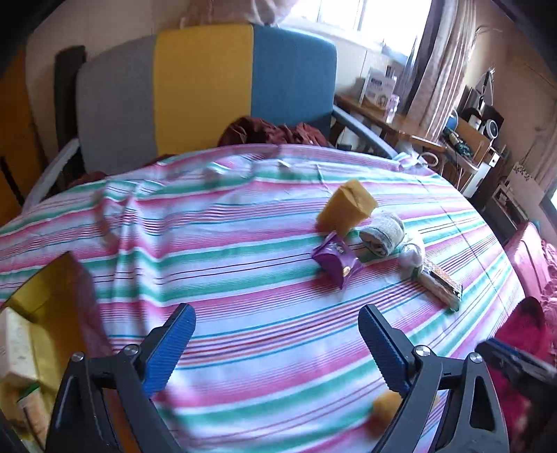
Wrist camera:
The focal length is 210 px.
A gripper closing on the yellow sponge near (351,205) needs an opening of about 2.0 inches.
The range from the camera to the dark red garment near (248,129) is 21.0 inches.
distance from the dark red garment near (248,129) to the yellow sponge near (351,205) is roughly 16.6 inches
